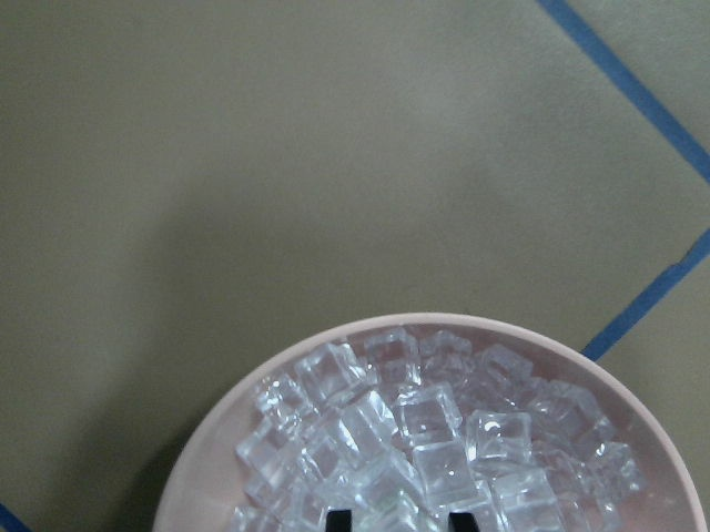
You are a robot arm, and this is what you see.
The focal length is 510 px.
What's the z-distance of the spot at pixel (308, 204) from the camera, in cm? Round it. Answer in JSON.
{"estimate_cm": 27}

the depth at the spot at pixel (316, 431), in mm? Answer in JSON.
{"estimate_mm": 228}

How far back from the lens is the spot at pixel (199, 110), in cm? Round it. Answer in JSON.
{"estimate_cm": 27}

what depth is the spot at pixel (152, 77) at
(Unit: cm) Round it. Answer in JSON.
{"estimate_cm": 27}

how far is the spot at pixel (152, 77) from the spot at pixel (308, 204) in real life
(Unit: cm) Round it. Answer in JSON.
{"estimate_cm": 10}

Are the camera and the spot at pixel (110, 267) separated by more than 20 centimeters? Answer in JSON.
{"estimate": true}

